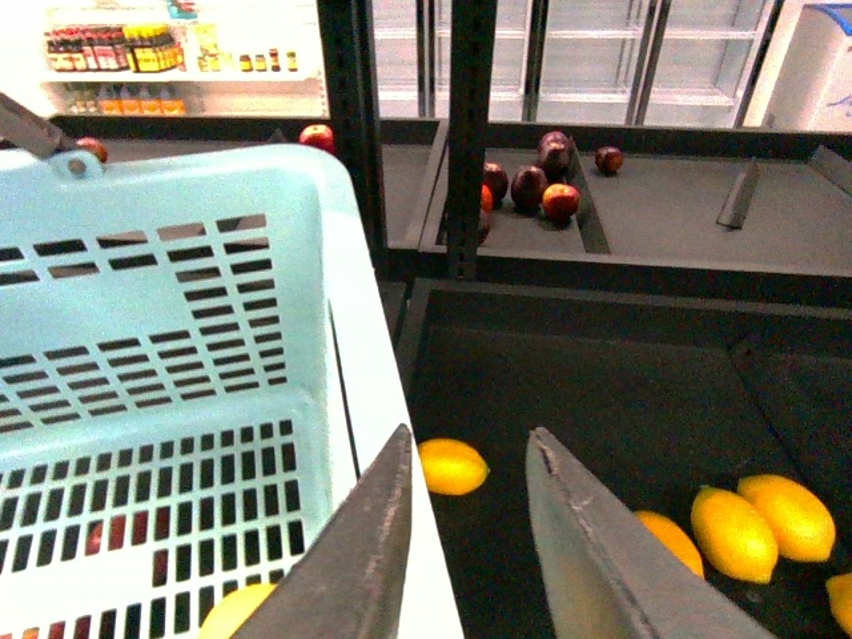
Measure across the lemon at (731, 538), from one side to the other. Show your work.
Real size ≈ 6.7 cm
Edges: (709, 561), (758, 512)
Size in the image = √((758 - 709)² + (561 - 512)²) = 69 px
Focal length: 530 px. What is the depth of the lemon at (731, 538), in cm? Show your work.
Depth = focal length × real size / size in the image = 530 × 6.7 / 69 = 51.5 cm
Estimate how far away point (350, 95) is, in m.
0.673
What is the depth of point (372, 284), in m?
0.213
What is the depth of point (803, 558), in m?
0.502
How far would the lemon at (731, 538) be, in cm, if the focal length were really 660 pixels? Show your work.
Depth = focal length × real size / size in the image = 660 × 6.7 / 69 = 64.1 cm
